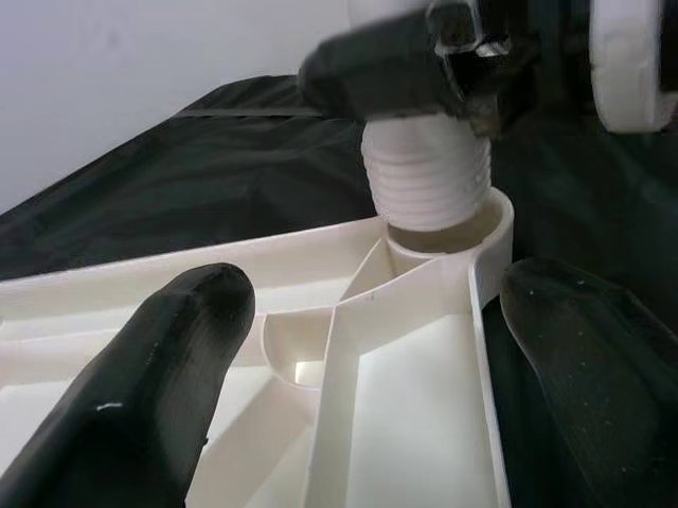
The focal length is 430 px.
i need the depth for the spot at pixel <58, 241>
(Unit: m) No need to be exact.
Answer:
Estimated at 0.36 m.
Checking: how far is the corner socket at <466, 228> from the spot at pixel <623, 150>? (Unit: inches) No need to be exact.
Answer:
I get 5 in.
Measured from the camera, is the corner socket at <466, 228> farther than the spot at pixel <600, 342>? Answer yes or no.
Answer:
Yes
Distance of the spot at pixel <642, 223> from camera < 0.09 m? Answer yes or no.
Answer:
No
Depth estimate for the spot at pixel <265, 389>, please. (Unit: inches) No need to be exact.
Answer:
It's roughly 7 in from the lens.
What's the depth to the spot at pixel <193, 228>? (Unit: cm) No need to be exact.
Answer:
The spot at pixel <193, 228> sits about 31 cm away.
